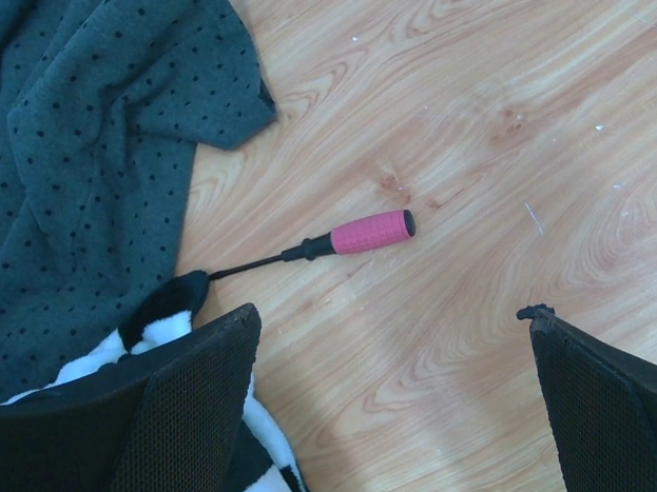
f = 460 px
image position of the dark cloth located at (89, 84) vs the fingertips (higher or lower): higher
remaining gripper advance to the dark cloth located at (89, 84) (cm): 20.4
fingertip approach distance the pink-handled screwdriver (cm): 12.1
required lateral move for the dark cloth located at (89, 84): left
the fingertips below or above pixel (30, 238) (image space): below
